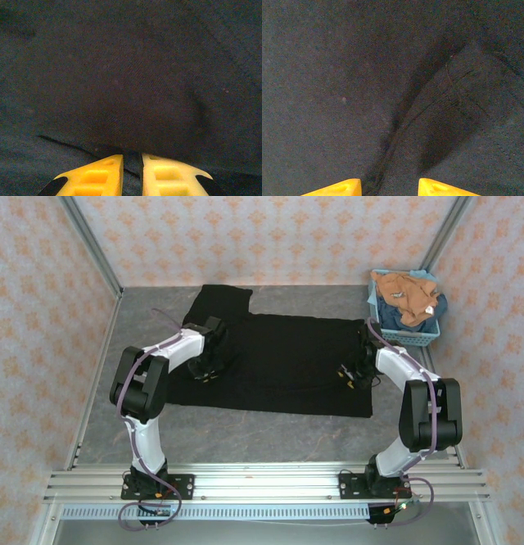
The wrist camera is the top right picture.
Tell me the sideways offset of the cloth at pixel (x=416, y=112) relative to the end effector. Maybe 1.6 cm right.
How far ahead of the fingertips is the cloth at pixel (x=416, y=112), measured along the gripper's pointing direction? 3.5 cm more.
